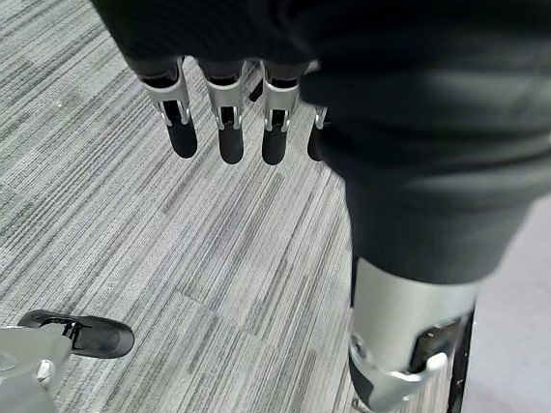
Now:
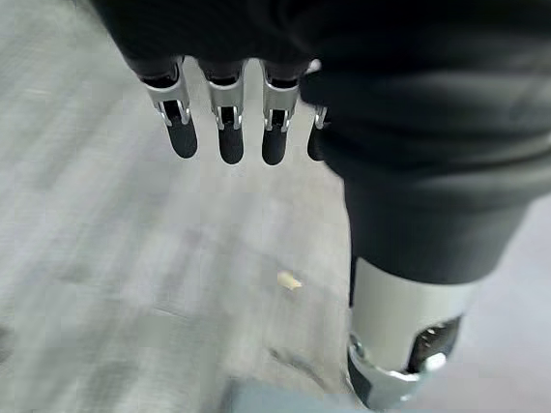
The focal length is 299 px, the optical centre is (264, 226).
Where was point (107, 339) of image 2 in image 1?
[203, 353]
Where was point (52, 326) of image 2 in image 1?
[164, 331]
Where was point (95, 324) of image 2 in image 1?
[196, 336]
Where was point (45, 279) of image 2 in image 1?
[166, 288]
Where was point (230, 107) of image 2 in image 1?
on the gripper
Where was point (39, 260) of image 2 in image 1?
[163, 271]
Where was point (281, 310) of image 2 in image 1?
hidden
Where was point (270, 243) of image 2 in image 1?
hidden
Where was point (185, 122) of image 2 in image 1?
on the gripper
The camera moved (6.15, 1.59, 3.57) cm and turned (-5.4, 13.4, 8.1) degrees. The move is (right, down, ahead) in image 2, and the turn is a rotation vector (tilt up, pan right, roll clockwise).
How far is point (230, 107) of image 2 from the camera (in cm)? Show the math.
In image 1: it moves with the camera, so can't triangulate
Depth ≈ 15.5 cm
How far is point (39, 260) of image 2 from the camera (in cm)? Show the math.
In image 1: (163, 271)
Lens distortion: small
Corrected for the turn = (163, 271) rotated by (5.4, -13.4, -8.1) degrees = (85, 266)
Parallax in x = 85 - 39 = 46 px
Pixels from centre = 85 - 264 = -179 px
Depth = (focal length × move right - pixels from centre × move ahead) / parallax = (299 × 6.15 - (-179) × 3.57) / 46 = (1838.85 - (-639.03)) / 46 = 2477.88 / 46 = 53.9 cm
